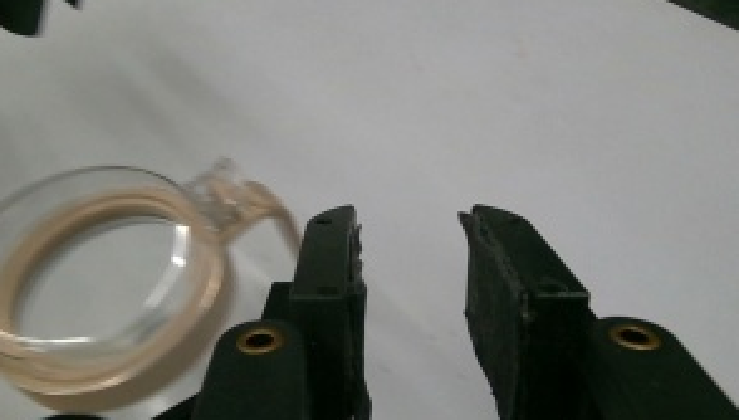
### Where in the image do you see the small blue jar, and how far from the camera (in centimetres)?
I can't spot any small blue jar.

